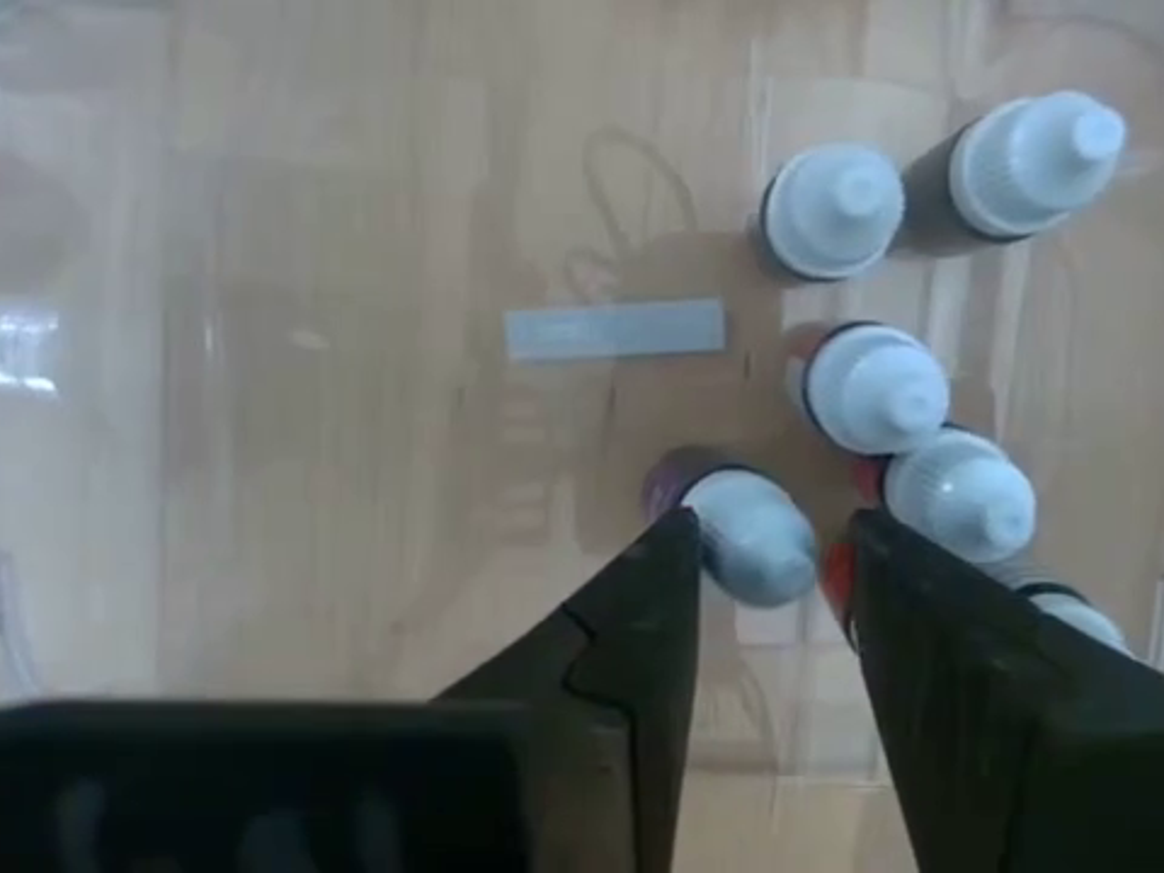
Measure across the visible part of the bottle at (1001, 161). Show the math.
Real size ≈ 1.6 cm
Opposite edges: (977, 123), (1044, 230)
Size in pixels = √((1044 - 977)² + (230 - 123)²) = 126 px
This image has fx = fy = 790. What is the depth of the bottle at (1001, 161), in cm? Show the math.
Depth = focal length · real size / size in pixels = 790 · 1.6 / 126 = 10.0 cm
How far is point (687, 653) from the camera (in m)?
0.093
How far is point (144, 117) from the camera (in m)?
0.131
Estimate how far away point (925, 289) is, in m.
0.136
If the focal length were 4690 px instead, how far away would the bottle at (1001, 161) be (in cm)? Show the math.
Depth = focal length · real size / size in pixels = 4690 · 1.6 / 126 = 59.6 cm
